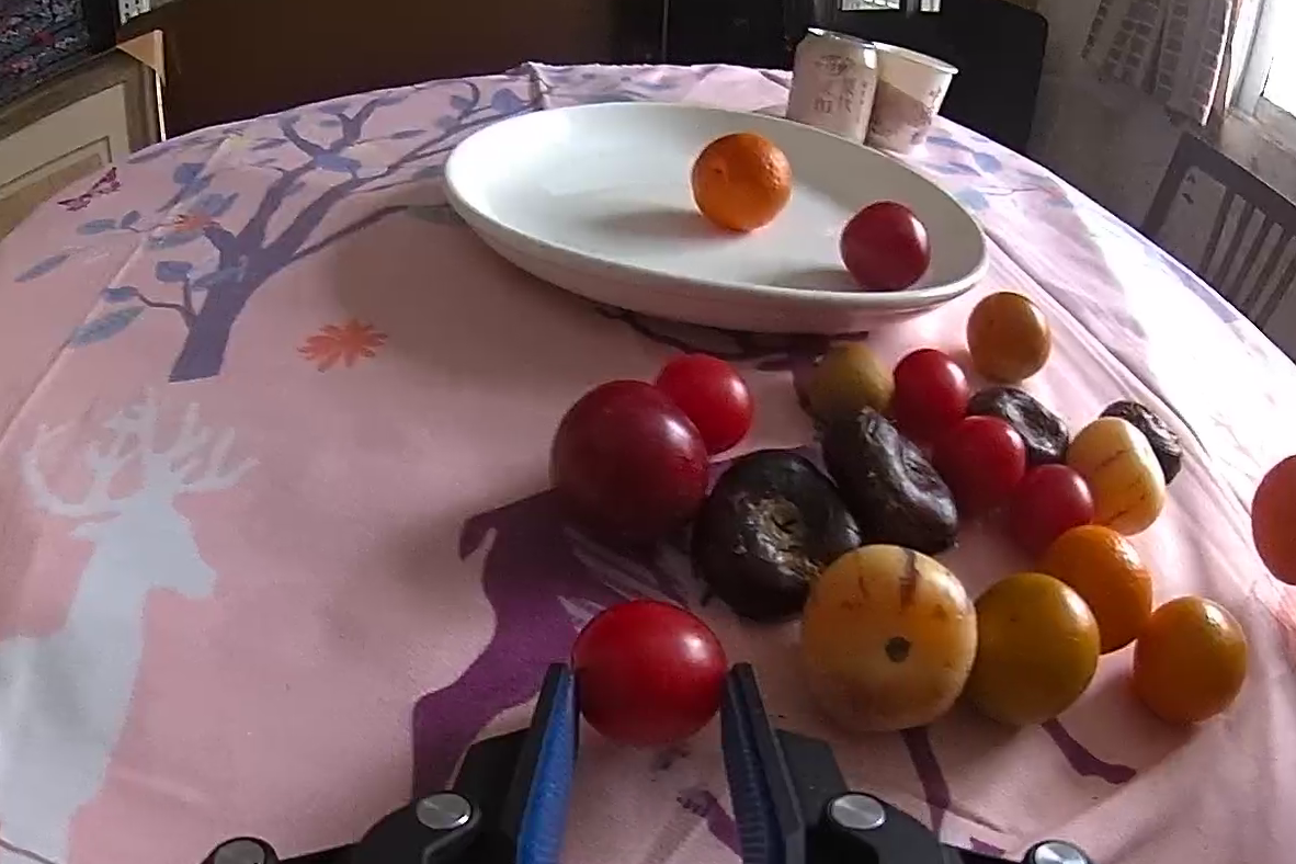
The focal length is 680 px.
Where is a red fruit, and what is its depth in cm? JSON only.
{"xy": [628, 457], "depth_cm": 15.7}
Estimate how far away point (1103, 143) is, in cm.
112.5
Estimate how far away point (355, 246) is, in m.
0.274
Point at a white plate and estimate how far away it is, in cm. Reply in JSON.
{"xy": [579, 195], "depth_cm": 31.0}
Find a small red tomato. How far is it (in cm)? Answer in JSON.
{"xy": [646, 660], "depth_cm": 12.0}
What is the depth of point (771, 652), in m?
0.158
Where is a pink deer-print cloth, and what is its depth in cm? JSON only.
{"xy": [231, 556], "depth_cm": 16.1}
